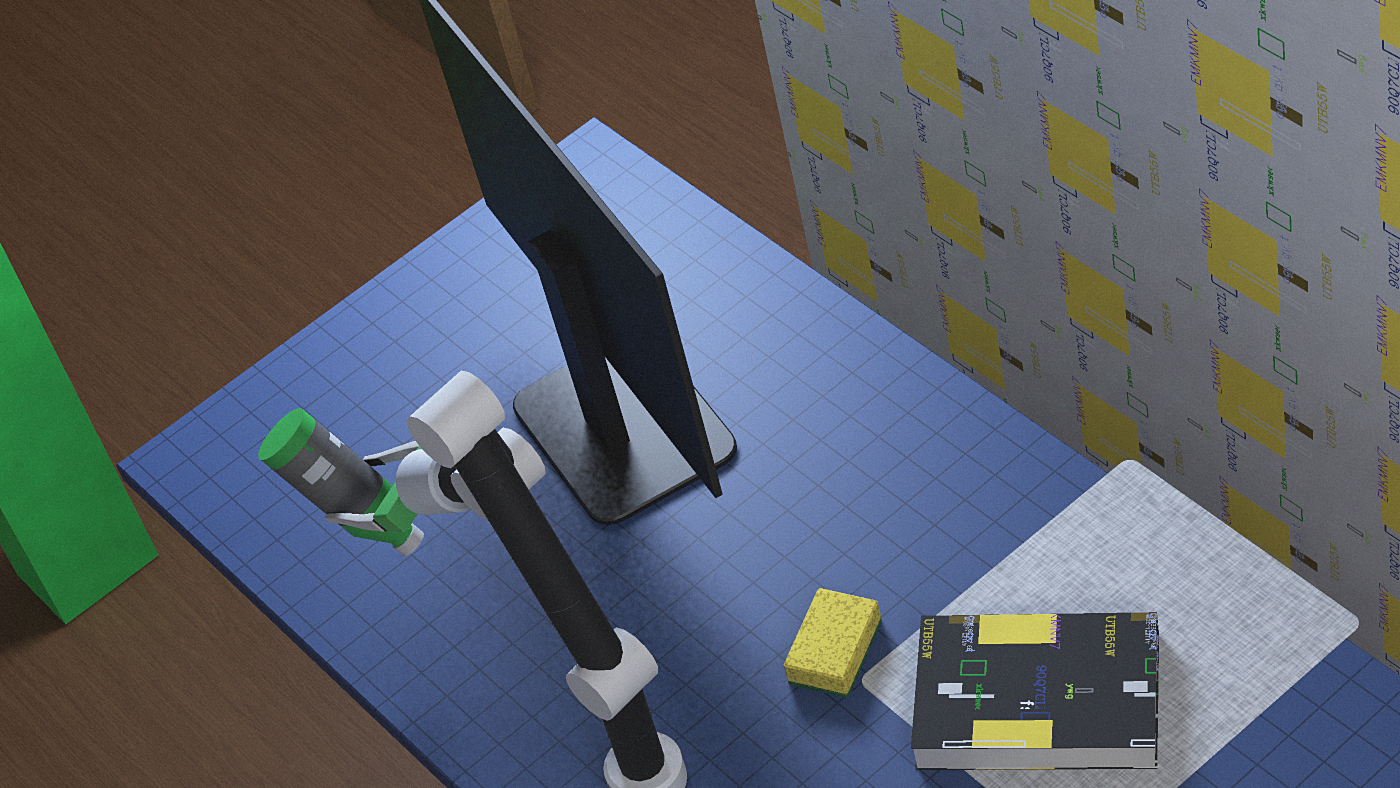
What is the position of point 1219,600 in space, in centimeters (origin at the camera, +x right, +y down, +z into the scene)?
(49.0, 19.5, 278.6)

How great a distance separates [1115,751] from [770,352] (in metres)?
0.64

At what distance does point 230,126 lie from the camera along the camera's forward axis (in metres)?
4.77

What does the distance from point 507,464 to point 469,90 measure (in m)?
0.54

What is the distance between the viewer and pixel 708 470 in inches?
109.04

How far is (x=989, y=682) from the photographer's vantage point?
2.73 meters

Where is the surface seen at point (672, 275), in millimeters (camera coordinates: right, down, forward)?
(-30, -128, 3194)

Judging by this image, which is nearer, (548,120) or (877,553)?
(877,553)

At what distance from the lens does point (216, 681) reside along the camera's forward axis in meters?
4.02

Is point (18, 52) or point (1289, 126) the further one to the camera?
point (18, 52)

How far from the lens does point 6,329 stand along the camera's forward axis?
3.79 meters

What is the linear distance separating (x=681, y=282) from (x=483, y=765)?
0.63 metres

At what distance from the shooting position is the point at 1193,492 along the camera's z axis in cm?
337.9

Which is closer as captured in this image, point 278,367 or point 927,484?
point 927,484

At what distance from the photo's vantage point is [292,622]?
2969 mm

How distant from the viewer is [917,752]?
2.70 metres

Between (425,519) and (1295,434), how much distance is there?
91.9 centimetres
